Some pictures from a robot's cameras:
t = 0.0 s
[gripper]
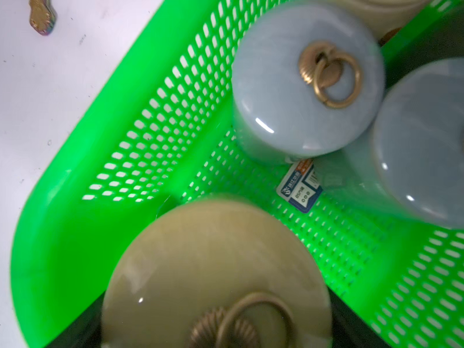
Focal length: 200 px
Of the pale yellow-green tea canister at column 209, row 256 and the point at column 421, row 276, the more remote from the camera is the point at column 421, row 276.
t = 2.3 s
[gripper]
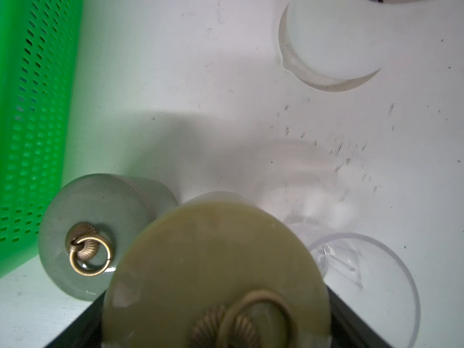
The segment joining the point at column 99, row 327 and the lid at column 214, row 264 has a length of 4.5 cm.
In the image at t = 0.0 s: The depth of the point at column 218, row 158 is 19.2 cm.
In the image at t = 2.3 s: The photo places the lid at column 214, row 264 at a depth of 6.0 cm.
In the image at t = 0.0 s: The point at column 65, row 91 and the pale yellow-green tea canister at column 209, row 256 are 24.2 cm apart.
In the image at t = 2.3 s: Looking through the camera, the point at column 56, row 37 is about 16.8 cm away.
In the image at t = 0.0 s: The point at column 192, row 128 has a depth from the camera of 16.5 cm.
